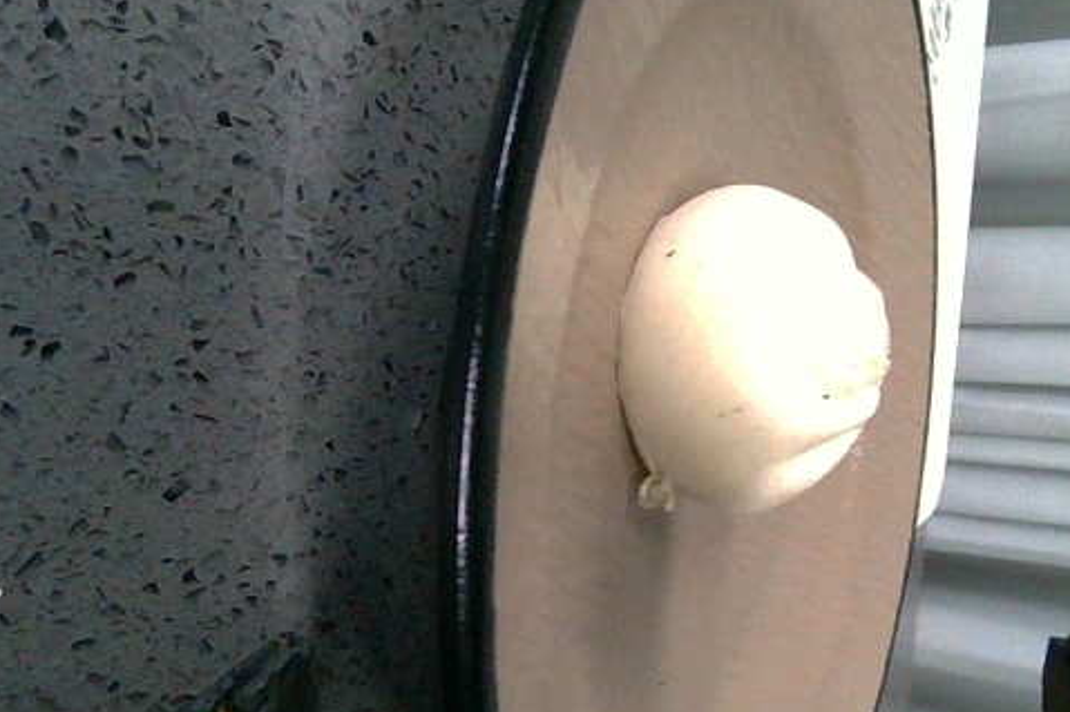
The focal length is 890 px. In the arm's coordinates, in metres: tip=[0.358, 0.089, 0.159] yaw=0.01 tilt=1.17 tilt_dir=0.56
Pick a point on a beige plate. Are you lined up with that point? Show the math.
Beige plate: pixel (671, 670)
Where the gripper would land if lowered vertically: (294, 614)
Offset right in the picture ≈ 0.081 m
Offset up in the picture ≈ -0.023 m
Picture right, in the arm's axes = (cos(yaw), sin(yaw)) = (cos(0.01), sin(0.01)) = (1.000, 0.010)
Picture up, in the arm's axes = (-sin(yaw), cos(yaw)) = (-0.010, 1.000)
Move = offset right × picture right + offset up × picture up = 0.081 × (1.000, 0.010) + (-0.023) × (-0.010, 1.000) = (0.081, -0.022) m
New position = tip + move = (0.358, 0.089) + (0.081, -0.022) = (0.439, 0.067) m
Length of the move = √(0.081² + (-0.022)²) = 0.084 m
Lined up (within 0.02 m)? 0.084 ≥ 0.02, so no
